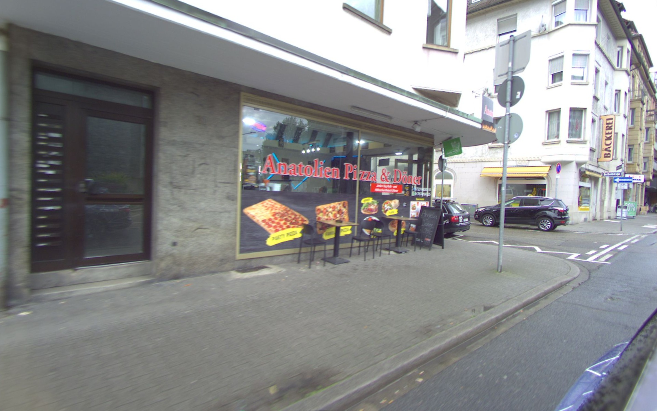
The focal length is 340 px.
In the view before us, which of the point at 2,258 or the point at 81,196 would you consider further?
the point at 81,196

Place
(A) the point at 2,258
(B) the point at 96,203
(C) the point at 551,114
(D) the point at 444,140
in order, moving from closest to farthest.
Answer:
(A) the point at 2,258
(B) the point at 96,203
(D) the point at 444,140
(C) the point at 551,114

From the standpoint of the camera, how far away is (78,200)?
446cm

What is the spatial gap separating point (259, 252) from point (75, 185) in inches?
110

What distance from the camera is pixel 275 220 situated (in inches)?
241

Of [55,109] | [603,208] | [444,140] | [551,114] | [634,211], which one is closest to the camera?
[55,109]

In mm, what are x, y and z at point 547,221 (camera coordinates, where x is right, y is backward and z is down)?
(11104, -16892, 931)

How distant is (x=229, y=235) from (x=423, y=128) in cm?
581

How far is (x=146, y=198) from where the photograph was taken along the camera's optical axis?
16.5 ft

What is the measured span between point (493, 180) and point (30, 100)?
23.8 meters

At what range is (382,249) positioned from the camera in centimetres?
789

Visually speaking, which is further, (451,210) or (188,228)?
(451,210)

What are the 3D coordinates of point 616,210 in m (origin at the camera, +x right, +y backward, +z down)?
(23.58, -27.44, 0.67)

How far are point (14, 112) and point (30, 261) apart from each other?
65.9 inches

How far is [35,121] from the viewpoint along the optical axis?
4.13m

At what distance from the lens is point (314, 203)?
6.63 meters

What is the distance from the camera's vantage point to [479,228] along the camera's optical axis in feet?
54.6

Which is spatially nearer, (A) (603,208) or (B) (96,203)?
(B) (96,203)

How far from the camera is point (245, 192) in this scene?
5664 millimetres

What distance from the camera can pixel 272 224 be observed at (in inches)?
239

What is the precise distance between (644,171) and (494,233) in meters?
37.3

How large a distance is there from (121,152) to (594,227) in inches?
866

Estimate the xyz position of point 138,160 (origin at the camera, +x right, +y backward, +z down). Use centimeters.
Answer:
(-271, -497, -58)
